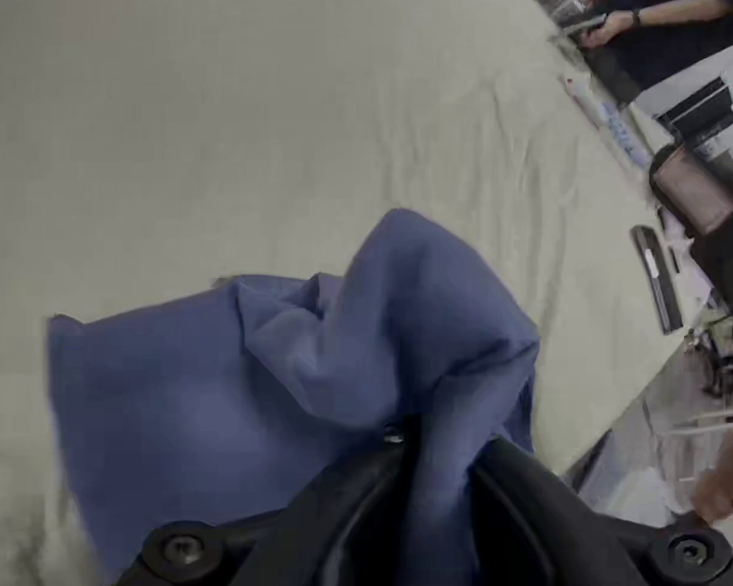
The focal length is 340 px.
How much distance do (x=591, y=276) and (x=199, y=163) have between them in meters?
0.357

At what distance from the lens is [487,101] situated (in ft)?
1.074

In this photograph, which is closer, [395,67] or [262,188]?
[262,188]

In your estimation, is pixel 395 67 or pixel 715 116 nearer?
pixel 395 67

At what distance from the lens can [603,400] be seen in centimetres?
26.1

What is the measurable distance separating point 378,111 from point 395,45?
0.118m

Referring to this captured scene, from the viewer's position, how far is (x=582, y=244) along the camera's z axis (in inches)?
12.26

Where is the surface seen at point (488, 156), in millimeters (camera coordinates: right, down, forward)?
(113, -130, 293)

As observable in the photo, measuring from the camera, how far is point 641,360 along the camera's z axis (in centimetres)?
29.8

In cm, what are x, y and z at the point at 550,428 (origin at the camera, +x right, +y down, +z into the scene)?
(13.7, 11.0, 23.0)

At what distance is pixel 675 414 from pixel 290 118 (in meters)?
2.176

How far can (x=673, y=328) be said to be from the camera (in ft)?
1.121

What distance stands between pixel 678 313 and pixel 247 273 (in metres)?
0.546

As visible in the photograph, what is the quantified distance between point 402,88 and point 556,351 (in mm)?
272

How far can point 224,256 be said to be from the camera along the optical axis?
0.180 m

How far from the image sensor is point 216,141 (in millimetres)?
195

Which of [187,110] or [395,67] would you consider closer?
[187,110]

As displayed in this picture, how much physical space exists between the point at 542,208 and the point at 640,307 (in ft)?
0.620

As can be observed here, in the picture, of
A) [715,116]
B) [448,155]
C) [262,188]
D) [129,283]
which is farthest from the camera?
[715,116]

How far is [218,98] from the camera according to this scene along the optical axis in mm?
203

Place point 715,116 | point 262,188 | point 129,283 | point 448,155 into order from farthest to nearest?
point 715,116, point 448,155, point 262,188, point 129,283

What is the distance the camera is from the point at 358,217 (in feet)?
0.720

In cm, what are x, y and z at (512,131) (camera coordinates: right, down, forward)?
(15.6, -17.9, 32.6)
